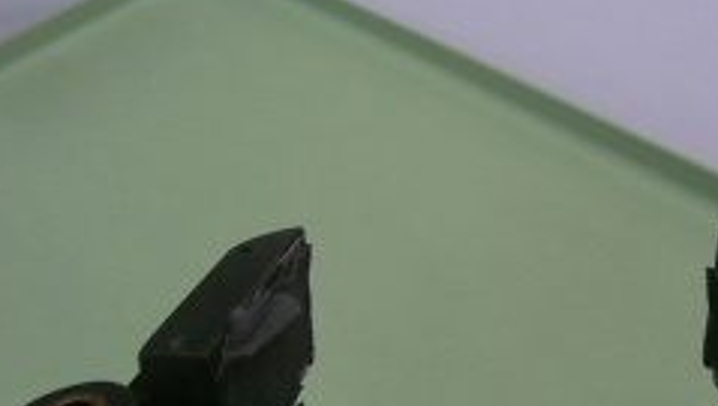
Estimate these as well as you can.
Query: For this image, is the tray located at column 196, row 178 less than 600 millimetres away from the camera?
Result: yes
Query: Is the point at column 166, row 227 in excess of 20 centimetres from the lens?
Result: yes
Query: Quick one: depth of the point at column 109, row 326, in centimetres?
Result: Roughly 24.0 centimetres from the viewpoint.
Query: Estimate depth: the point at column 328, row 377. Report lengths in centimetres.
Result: Approximately 20.7 centimetres.
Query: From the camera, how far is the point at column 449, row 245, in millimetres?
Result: The camera is 234 millimetres from the point at column 449, row 245.
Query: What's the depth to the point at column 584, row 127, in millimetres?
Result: Around 252 millimetres.
